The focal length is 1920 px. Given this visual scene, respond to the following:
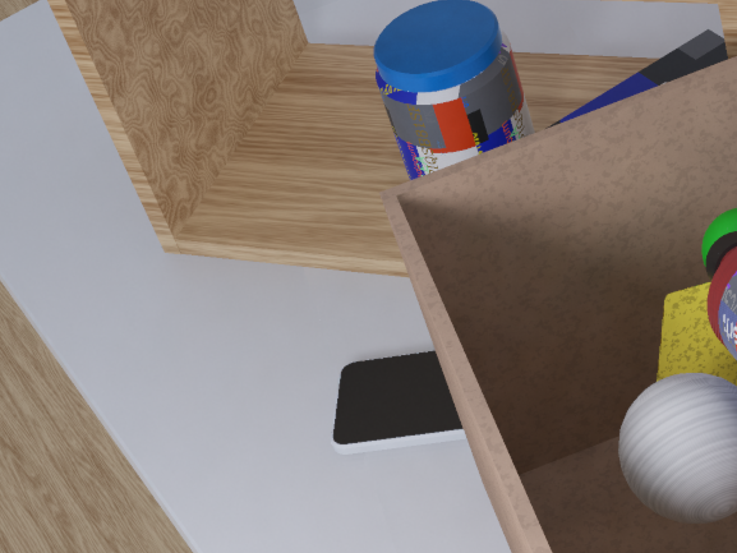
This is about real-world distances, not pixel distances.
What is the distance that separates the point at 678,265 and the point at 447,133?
0.780 feet

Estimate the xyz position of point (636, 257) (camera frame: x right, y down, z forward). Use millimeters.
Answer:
(140, -10, 1002)

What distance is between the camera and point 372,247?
1243 millimetres

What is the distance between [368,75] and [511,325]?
418mm

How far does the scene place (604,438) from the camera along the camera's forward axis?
1.078m

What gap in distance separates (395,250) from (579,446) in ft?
0.714

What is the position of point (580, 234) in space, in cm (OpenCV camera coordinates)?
(10.9, -2.2, 98.3)

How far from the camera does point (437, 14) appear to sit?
1223 millimetres

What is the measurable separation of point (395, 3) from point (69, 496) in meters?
1.123

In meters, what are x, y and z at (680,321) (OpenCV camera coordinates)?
(0.153, 0.022, 0.942)

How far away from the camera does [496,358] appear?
3.351 feet

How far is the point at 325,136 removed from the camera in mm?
1346

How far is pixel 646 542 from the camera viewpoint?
1020mm

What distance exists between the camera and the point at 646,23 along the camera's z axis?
1.364 m

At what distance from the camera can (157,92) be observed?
1.273 metres

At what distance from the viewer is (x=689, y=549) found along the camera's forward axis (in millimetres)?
1008
